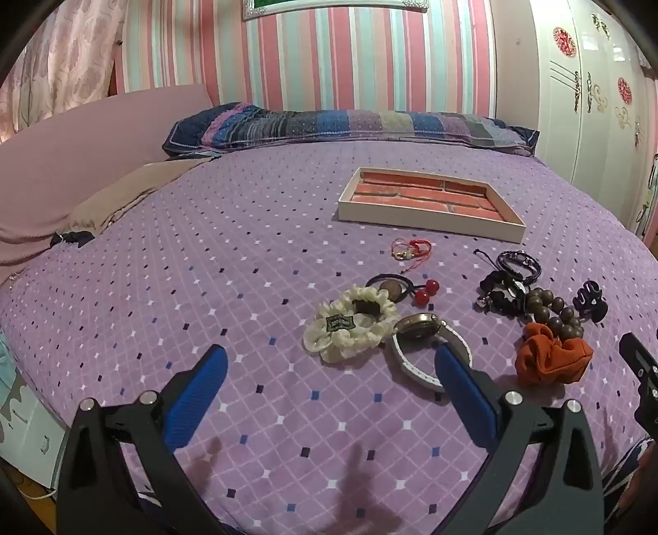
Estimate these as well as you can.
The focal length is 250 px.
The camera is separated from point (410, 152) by 87.3 cm.
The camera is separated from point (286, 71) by 142.9 cm.
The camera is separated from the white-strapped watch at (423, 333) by 20.9 cm.
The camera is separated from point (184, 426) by 6.3 cm.
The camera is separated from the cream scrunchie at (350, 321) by 23.1 cm.
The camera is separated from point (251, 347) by 23.0 cm.
